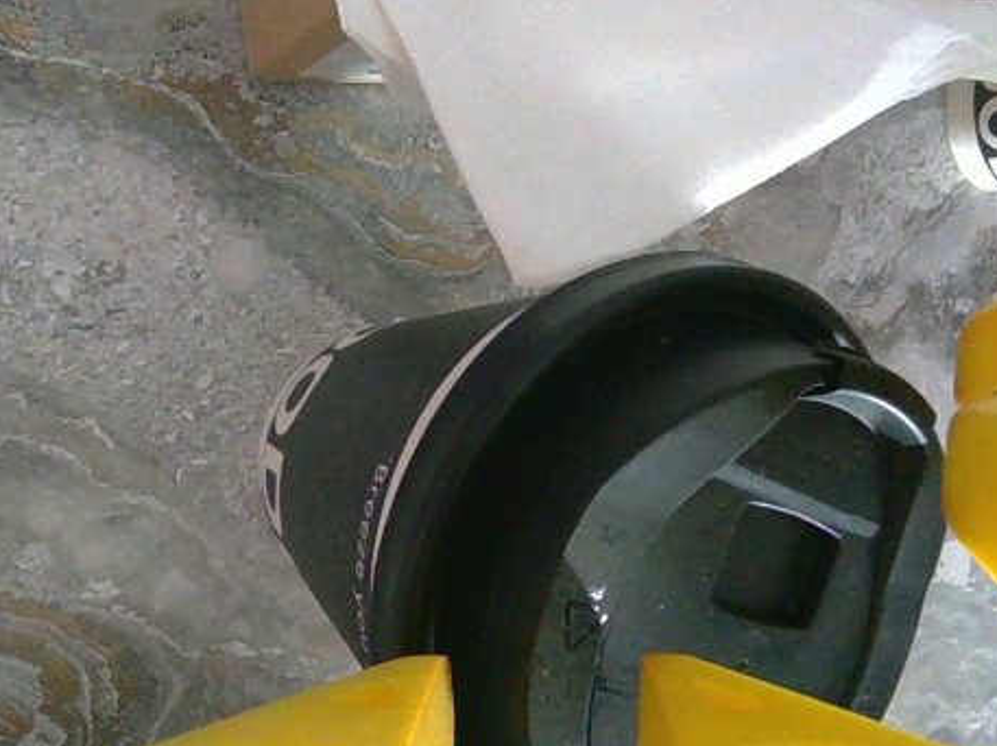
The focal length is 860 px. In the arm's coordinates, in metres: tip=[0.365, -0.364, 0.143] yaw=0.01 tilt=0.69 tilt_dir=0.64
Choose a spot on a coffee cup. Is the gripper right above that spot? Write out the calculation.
Coffee cup: pixel (478, 491)
Where the gripper would land: (544, 704)
Error right in the picture ≈ -0.003 m
Error up in the picture ≈ 0.023 m
Picture right, in the arm's axes = (cos(yaw), sin(yaw)) = (cos(0.01), sin(0.01)) = (1.000, 0.010)
Picture up, in the arm's axes = (-sin(yaw), cos(yaw)) = (-0.010, 1.000)
Move = error right · picture right + error up · picture up = -0.003 · (1.000, 0.010) + 0.023 · (-0.010, 1.000) = (-0.003, 0.023) m
New position = tip + move = (0.365, -0.364) + (-0.003, 0.023) = (0.362, -0.341) m
Length of the move = √((-0.003)² + 0.023²) = 0.023 m
Lined up (within 0.02 m)? 0.023 ≥ 0.02, so no
